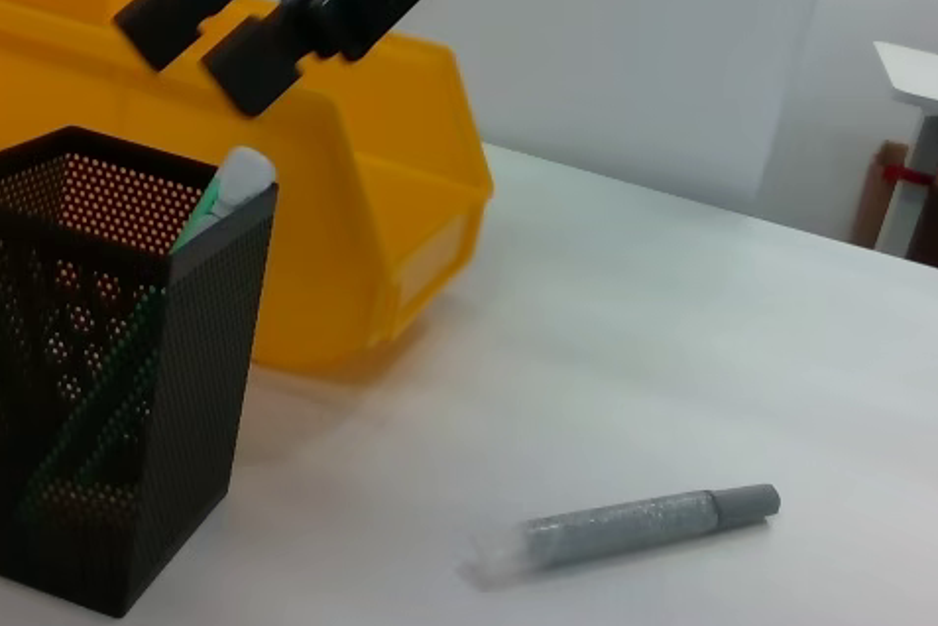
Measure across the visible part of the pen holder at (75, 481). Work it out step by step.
Real span ≈ 13.1 cm
Edges: (33, 587), (108, 139)
Span in pixels = sqrt((108 - 33)^2 + (587 - 139)^2) = 454 px
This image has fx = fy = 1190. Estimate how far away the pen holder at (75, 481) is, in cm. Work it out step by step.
Distance = focal length * real span / span in pixels = 1190 * 13.1 / 454 = 34.3 cm
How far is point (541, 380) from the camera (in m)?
0.52
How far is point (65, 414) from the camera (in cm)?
31.5
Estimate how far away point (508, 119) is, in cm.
87.7
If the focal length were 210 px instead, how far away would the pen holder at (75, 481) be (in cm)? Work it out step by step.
Distance = focal length * real span / span in pixels = 210 * 13.1 / 454 = 6.1 cm
